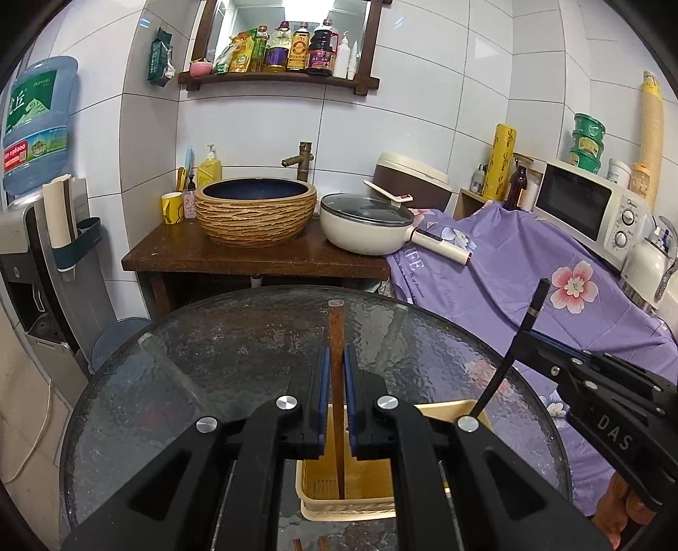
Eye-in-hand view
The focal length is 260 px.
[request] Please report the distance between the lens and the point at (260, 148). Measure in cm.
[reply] 90.1
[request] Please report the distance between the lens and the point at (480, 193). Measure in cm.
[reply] 103.6
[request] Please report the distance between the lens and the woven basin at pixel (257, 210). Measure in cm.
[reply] 61.6
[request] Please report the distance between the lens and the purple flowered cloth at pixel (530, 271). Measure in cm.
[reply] 67.5
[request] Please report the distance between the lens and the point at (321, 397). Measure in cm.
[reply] 7.8
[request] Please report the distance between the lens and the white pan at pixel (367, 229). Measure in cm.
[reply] 67.0
